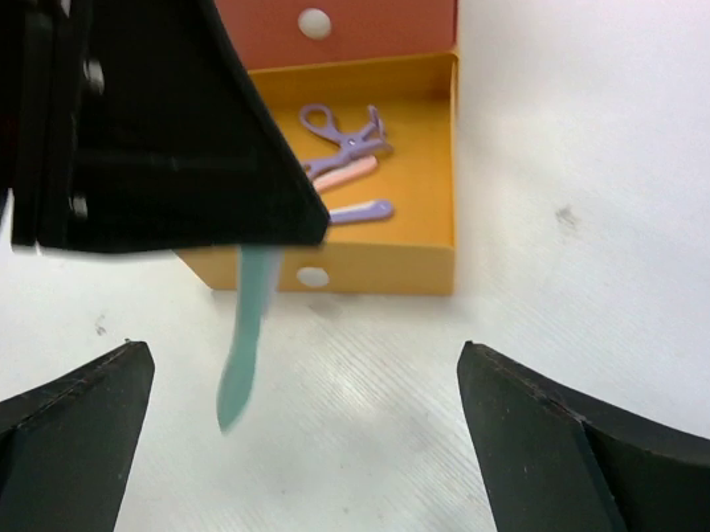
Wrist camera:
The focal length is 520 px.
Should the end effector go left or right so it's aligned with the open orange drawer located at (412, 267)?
right
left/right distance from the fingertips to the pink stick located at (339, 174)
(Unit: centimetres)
right by 2.9
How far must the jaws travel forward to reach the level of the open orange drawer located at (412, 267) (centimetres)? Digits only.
13.7
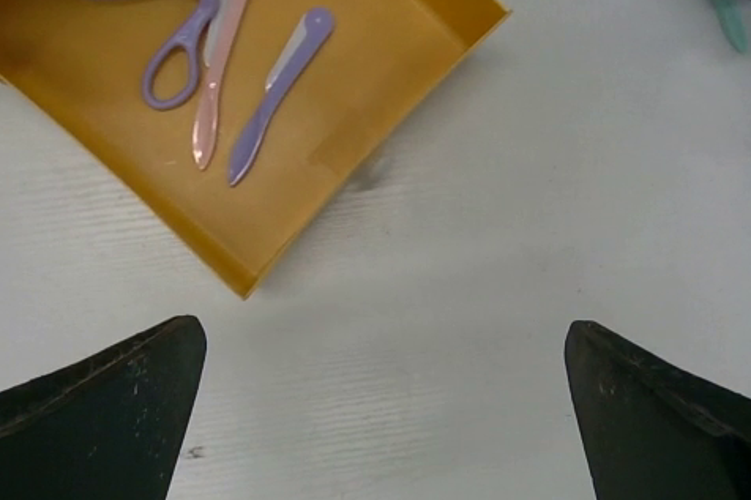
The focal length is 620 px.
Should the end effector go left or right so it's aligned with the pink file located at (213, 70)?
left
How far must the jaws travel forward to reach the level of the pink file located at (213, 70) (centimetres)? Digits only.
19.8
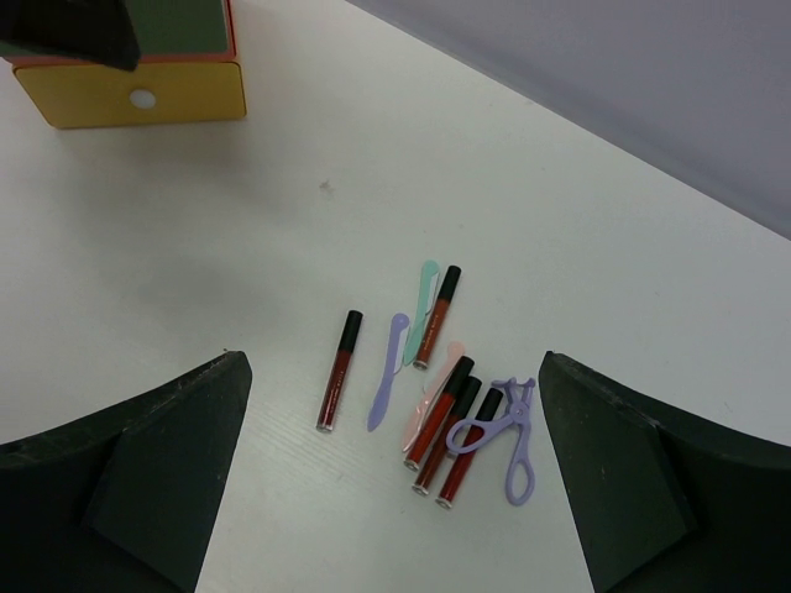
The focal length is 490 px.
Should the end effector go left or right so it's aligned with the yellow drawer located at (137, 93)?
left
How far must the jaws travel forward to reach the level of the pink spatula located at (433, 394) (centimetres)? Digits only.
12.2
